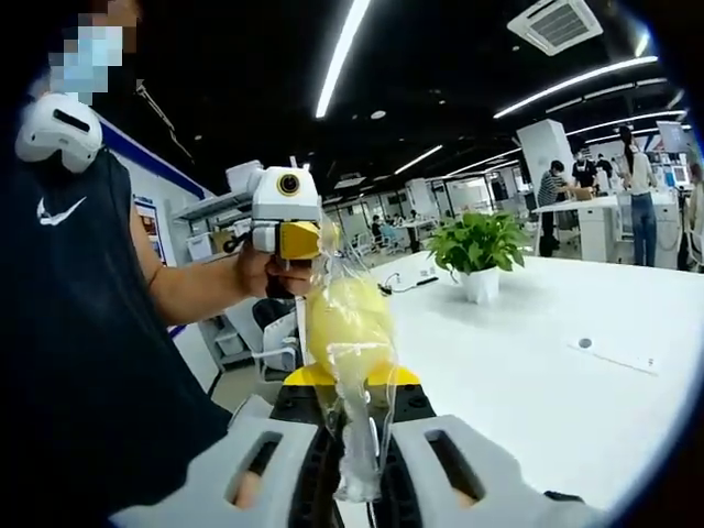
the potted green plant at column 477, row 244 camera range: 2.1 feet
the surface at column 449, row 172 camera range: 16.9 feet
the surface at column 174, row 198 camera range: 6.8 feet
the surface at column 253, row 253 camera range: 0.8 feet
